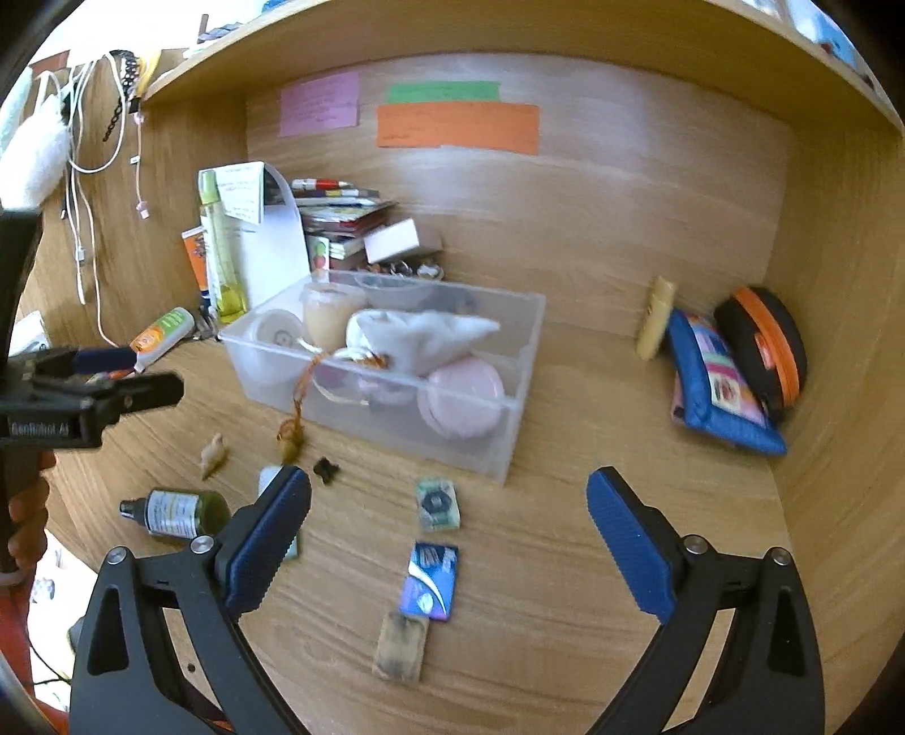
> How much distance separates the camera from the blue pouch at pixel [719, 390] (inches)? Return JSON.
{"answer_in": 9.2}
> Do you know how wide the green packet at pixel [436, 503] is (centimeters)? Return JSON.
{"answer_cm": 2.6}
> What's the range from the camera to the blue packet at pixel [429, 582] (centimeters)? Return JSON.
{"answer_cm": 17.2}
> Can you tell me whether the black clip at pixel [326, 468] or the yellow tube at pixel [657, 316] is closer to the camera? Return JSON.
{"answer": "black clip"}
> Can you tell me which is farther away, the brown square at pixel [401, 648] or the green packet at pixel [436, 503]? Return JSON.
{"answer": "green packet"}
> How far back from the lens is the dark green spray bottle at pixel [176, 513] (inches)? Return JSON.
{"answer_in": 6.0}
